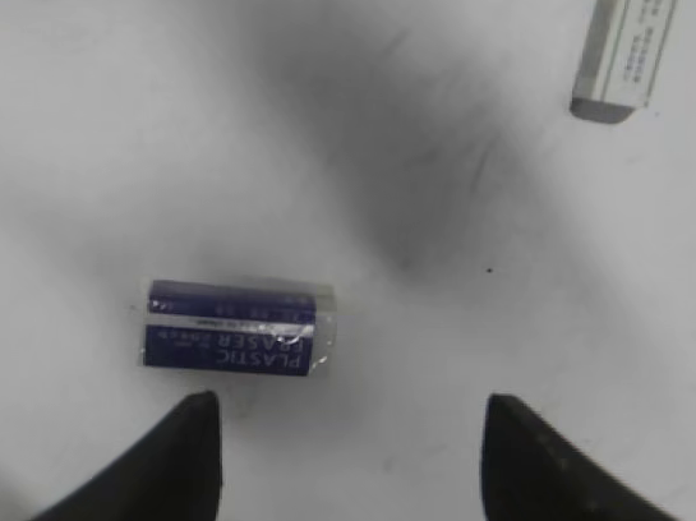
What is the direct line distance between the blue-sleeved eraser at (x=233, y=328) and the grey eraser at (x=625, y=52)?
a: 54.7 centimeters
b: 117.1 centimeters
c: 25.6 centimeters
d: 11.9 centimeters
d
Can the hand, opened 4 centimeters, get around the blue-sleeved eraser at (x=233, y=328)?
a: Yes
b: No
a
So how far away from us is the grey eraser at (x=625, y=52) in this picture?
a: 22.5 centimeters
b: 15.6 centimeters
b
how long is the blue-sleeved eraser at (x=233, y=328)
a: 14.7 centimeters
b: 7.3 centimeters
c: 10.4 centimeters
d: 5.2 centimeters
d
